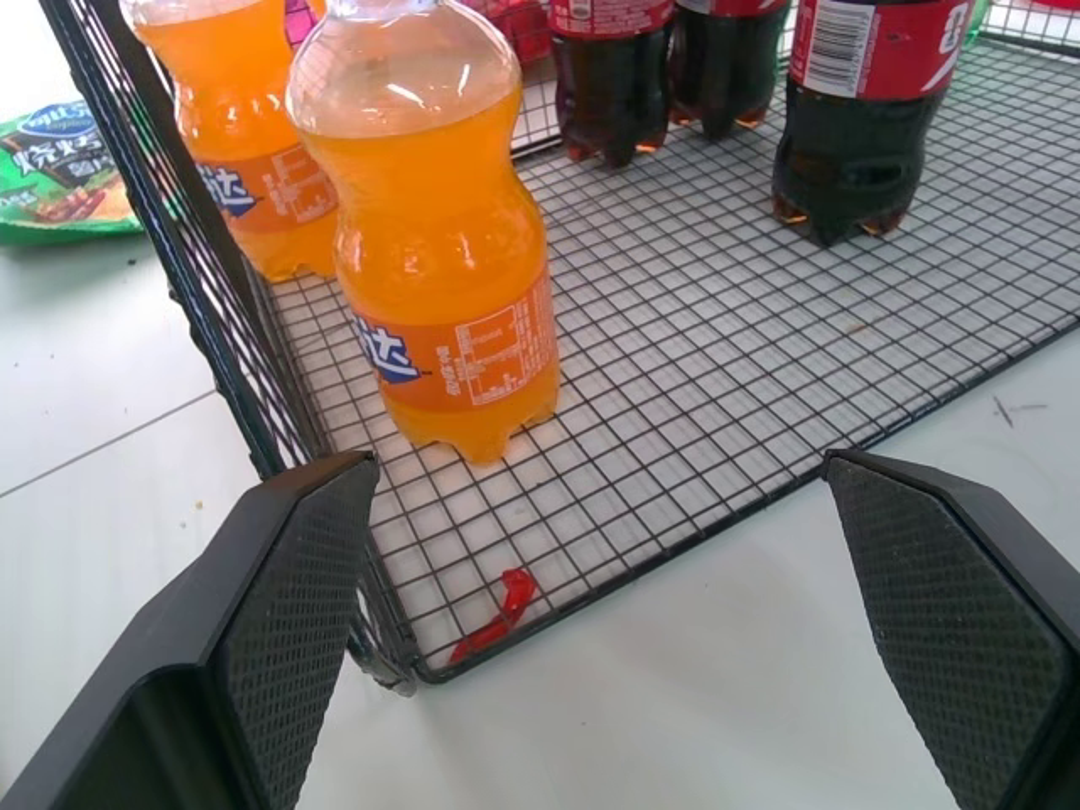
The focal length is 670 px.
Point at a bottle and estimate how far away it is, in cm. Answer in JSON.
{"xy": [402, 85], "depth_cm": 15.2}
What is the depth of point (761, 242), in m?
0.306
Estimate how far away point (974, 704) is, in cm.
6.9
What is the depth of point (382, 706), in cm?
18.2
